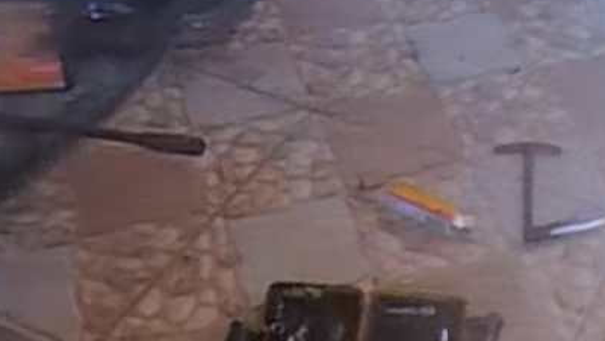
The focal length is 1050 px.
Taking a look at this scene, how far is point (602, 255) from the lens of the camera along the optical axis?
3.424 feet

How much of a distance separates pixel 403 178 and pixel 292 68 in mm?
228

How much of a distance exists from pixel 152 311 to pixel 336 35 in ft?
1.45

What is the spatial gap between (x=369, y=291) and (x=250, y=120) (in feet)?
0.98

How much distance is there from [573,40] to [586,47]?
20mm

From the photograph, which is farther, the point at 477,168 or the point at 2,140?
the point at 477,168

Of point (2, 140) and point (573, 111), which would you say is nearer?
point (2, 140)

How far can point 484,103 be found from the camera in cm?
119.9

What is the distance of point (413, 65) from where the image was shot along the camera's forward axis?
1.28 metres

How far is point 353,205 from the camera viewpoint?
1103 mm

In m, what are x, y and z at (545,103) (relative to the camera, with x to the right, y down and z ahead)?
(0.286, -0.079, 1.213)

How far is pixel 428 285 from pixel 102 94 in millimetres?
363

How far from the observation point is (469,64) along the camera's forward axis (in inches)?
49.73

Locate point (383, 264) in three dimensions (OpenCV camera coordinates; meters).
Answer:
(0.082, 0.096, 1.067)

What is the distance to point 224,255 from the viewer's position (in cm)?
108.1

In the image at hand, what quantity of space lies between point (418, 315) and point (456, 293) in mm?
62

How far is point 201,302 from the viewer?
40.77 inches

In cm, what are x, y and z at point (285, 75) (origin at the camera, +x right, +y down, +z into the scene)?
(-1.9, -11.3, 126.2)

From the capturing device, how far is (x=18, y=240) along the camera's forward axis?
1.12 meters

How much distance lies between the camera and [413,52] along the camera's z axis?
1.29 m
